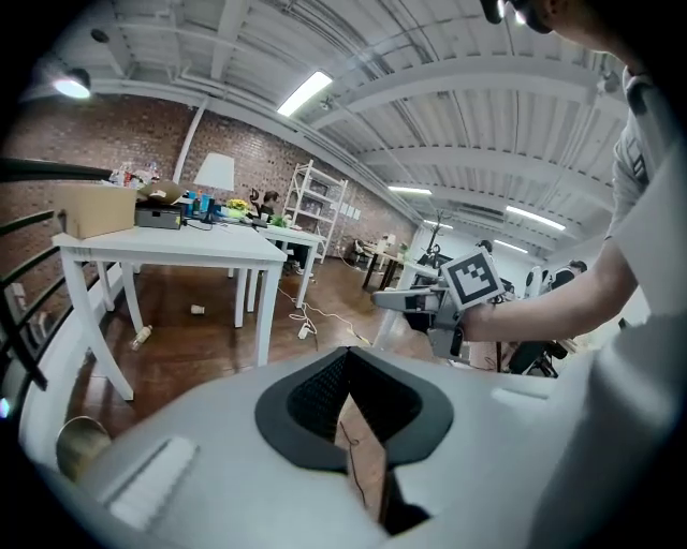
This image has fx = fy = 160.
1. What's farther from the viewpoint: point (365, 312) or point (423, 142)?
point (423, 142)
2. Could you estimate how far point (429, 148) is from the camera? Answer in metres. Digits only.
2.46
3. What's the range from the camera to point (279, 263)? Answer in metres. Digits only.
0.62
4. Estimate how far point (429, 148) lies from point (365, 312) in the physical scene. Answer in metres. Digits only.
3.21
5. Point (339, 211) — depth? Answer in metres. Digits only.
4.35
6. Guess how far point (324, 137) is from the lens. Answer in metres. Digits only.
2.71
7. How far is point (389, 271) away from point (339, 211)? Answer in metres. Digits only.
2.32
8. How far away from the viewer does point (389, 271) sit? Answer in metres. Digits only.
3.05
